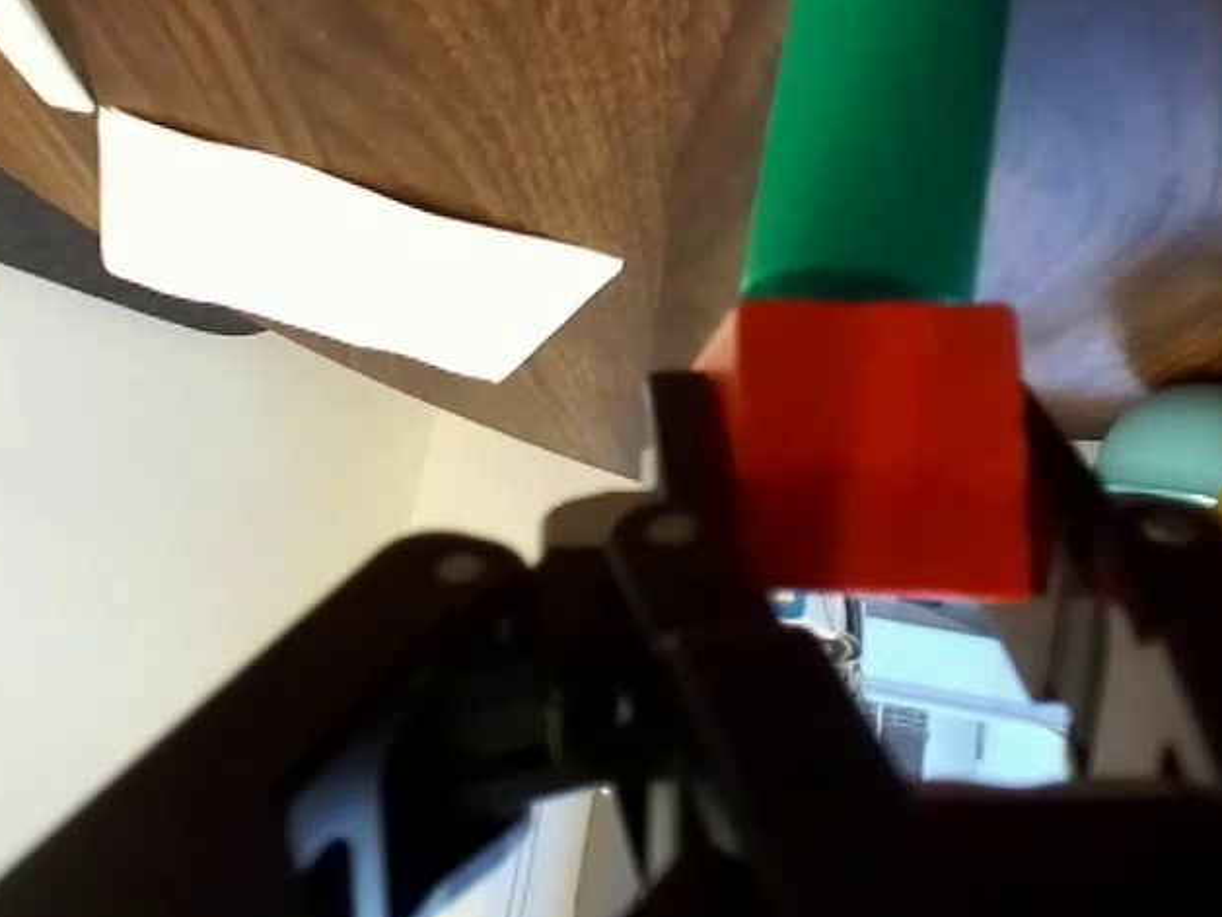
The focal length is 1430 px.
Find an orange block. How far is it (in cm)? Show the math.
Pixel: (870, 388)
Opposite edges: (734, 451), (1026, 451)
Size in the image = 1026 − 734 = 292 px
True size ≈ 2.9 cm
Depth = focal length × true size ÷ size in the image = 1430 × 2.9 ÷ 292 = 14.2 cm
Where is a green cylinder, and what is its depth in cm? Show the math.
Pixel: (870, 197)
Opposite edges: (781, 65), (998, 94)
Size in the image = √((998 − 781)² + (94 − 65)²) = 219 px
True size ≈ 2.7 cm
Depth = focal length × true size ÷ size in the image = 1430 × 2.7 ÷ 219 = 17.6 cm
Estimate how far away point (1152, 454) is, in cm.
33.1
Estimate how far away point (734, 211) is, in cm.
30.7
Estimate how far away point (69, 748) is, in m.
1.473
